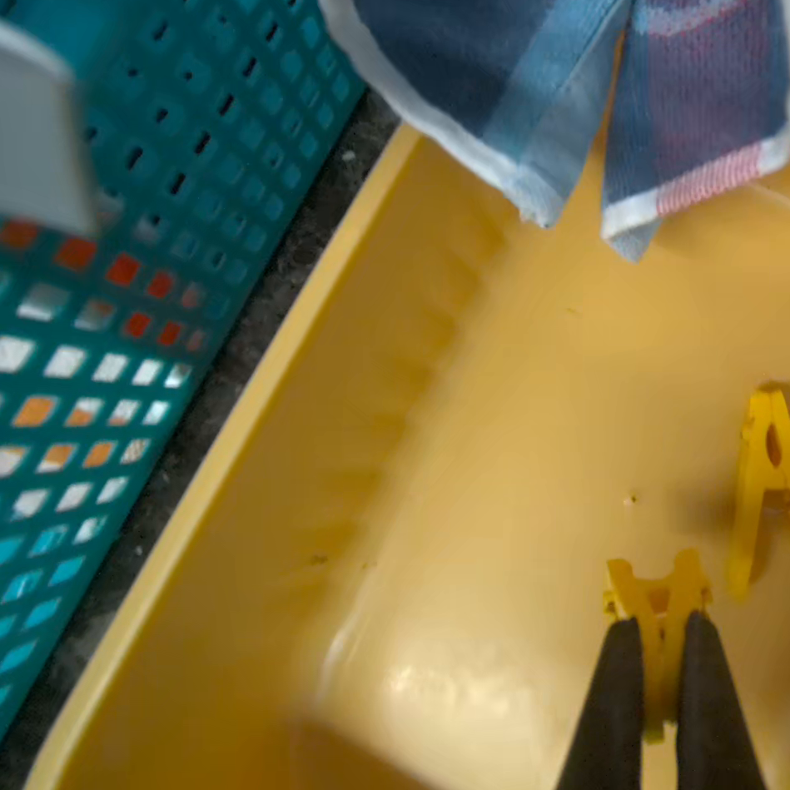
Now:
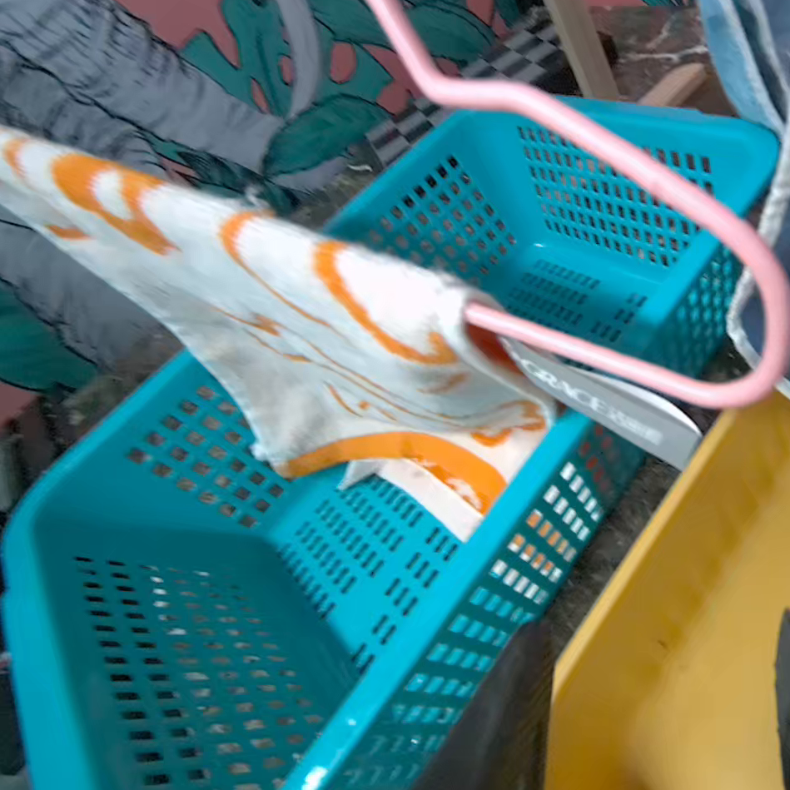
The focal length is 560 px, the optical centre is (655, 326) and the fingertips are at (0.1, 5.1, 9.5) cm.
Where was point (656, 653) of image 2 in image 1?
[309, 572]
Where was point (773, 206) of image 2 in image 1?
out of view
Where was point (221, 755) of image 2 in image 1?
out of view
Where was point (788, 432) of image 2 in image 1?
[494, 212]
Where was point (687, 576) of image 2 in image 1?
[337, 459]
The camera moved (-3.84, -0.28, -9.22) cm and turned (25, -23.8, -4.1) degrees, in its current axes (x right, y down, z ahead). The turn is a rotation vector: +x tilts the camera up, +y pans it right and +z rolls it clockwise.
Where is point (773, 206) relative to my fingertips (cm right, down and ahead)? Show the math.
Match in image 1: out of view, so can't triangulate
Estimated depth ~ 17.7 cm
Right of the camera ~ 3.8 cm
Down from the camera ~ -3.5 cm
Offset = (right, down, depth) - fingertips = (3.8, -3.5, 17.7) - (0.1, 5.1, 9.5) = (3.7, -8.6, 8.2) cm
Is that point where the fingertips would close? no
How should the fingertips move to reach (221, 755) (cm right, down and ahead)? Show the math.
Match in image 1: out of view, so can't triangulate
Estimated depth ~ 20.8 cm
Right of the camera ~ -16.2 cm
Down from the camera ~ 14.9 cm
Offset = (right, down, depth) - fingertips = (-16.2, 14.9, 20.8) - (0.1, 5.1, 9.5) = (-16.3, 9.8, 11.3) cm
Is that point where the fingertips would close? no
